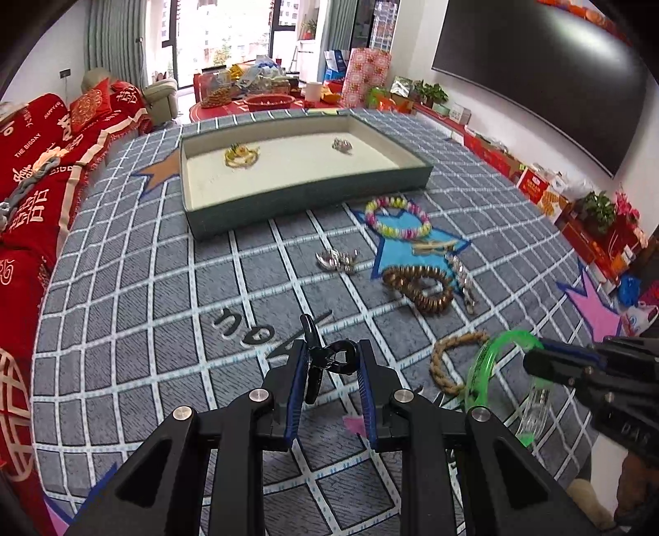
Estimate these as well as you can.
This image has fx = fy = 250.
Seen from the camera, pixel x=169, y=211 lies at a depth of 22.6 cm.
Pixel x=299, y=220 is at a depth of 23.3 cm.
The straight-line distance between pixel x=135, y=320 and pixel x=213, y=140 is 28.4 cm.
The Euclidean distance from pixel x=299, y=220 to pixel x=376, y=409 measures 19.3 cm.
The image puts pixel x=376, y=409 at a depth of 7.4 cm.
